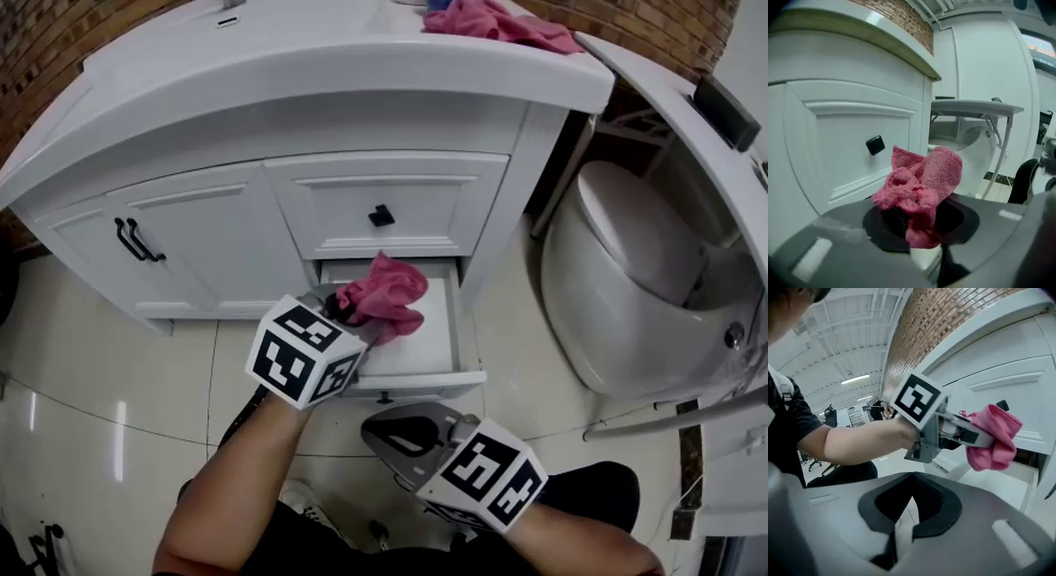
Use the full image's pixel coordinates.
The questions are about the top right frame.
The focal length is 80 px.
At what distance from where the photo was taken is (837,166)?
11.1cm

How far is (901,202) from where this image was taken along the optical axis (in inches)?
2.35

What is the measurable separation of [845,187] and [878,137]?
110 mm

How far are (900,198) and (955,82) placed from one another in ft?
4.452

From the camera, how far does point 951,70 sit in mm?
919

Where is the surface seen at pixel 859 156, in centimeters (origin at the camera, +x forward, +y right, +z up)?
(13.9, -9.4, -2.2)

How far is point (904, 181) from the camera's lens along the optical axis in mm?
72

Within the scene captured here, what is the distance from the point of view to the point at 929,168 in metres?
0.079

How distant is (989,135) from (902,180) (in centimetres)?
67.0

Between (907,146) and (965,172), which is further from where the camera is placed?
(965,172)

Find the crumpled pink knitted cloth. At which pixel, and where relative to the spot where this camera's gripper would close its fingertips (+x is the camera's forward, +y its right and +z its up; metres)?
(922, 183), offset (-0.036, -0.003, 0.021)

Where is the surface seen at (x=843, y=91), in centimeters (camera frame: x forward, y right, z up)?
(9.7, -10.3, 7.9)

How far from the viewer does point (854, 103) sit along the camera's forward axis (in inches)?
4.54

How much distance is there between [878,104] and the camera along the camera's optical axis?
0.479 feet

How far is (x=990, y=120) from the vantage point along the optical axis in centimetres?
47.7

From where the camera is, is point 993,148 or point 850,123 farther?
point 993,148

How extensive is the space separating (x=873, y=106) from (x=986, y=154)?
0.672 m
